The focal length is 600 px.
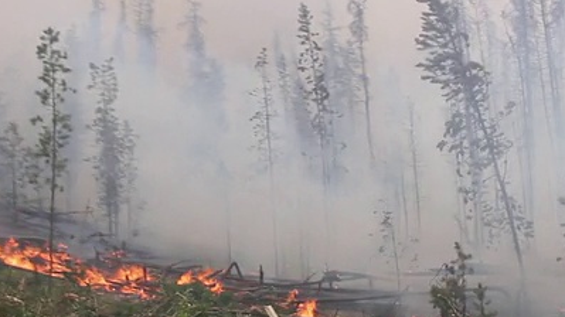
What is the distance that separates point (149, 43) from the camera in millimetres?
16788

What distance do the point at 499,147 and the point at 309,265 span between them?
5369 mm

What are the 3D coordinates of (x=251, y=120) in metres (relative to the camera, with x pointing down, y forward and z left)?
(-0.97, 15.72, 0.80)

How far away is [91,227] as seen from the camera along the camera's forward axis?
1528 centimetres

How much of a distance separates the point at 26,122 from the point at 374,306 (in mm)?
9619

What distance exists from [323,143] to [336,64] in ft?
7.12

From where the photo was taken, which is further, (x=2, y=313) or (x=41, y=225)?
(x=41, y=225)

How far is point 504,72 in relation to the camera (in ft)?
47.8

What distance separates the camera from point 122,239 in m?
15.1

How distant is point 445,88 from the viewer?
14.9 m

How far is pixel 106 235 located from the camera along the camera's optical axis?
15089mm

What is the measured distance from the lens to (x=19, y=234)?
14.9 m

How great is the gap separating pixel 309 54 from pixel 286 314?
7.17 metres

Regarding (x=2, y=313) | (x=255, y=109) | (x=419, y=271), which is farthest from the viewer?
(x=255, y=109)

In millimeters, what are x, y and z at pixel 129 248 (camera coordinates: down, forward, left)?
(2246, 14997, 3800)

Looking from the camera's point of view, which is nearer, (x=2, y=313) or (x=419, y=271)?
(x=2, y=313)

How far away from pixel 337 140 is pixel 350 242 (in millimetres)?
2822

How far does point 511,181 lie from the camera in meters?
13.8

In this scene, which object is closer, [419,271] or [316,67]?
[419,271]

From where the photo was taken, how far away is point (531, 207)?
13.2m

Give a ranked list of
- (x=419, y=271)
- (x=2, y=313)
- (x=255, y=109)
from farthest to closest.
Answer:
1. (x=255, y=109)
2. (x=419, y=271)
3. (x=2, y=313)

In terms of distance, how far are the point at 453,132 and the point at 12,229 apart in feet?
36.6

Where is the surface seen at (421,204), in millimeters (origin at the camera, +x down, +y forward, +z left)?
(1086, 13950, -3279)
